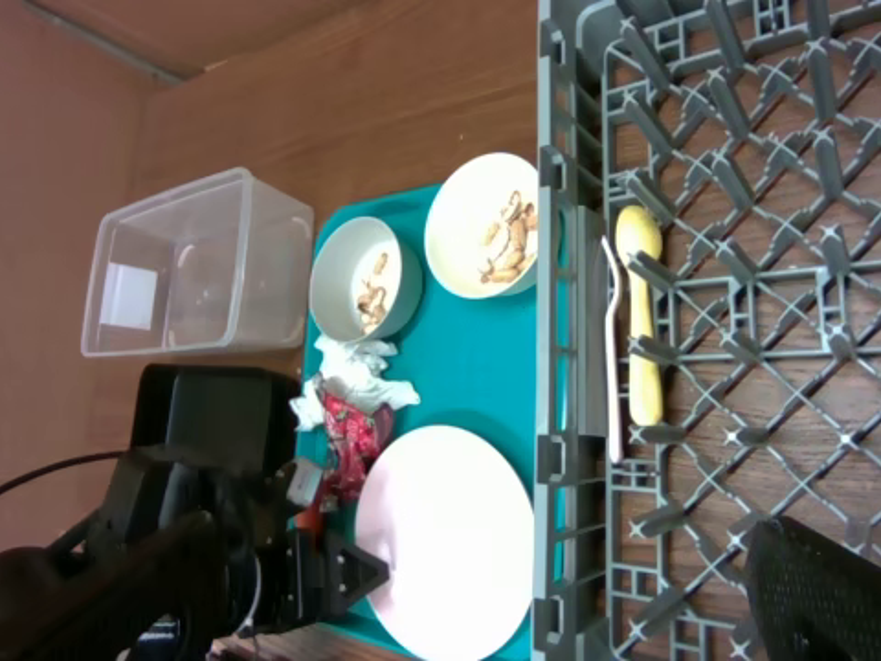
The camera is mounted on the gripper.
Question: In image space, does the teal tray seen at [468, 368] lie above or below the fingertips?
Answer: Above

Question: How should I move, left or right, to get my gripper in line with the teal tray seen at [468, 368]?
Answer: Left

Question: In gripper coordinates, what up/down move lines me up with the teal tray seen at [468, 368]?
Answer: Down by 0.177m

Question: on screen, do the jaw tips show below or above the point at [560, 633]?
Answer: Above

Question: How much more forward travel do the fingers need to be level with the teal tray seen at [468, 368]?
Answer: 0.388m

